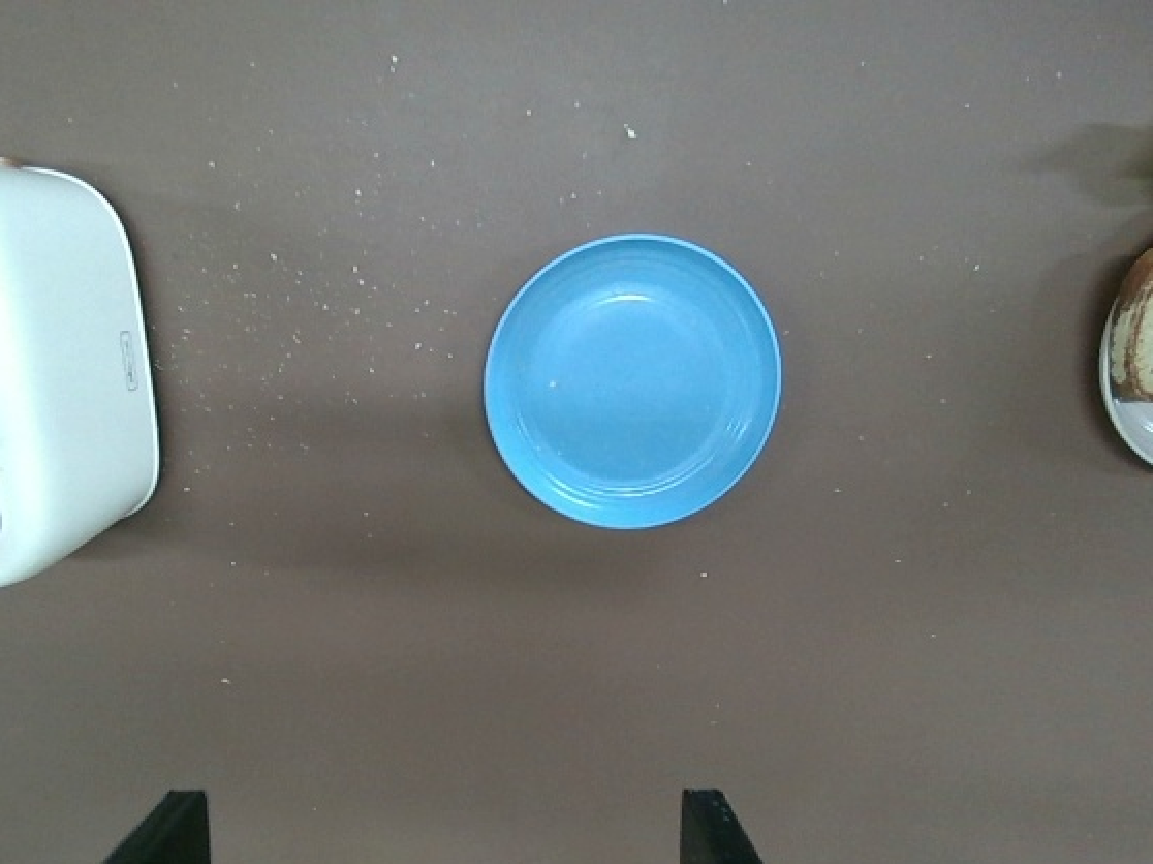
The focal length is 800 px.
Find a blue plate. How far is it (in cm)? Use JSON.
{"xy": [633, 381], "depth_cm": 55.0}
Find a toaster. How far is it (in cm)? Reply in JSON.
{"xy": [38, 350], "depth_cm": 40.8}
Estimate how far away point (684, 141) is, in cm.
51.1
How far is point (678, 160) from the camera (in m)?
0.514
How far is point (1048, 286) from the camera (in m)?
0.541
